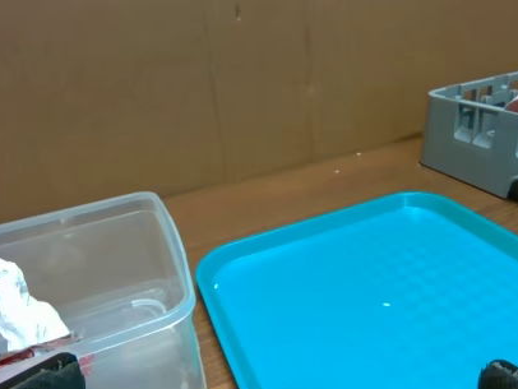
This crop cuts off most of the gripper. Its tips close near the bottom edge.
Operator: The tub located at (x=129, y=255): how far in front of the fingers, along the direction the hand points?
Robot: The tub located at (x=129, y=255): 25.3cm.
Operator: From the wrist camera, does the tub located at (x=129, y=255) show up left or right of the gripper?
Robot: Should be left.
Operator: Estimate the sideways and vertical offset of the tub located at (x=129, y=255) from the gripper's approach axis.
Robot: It's 13.8cm to the left and 11.2cm down.
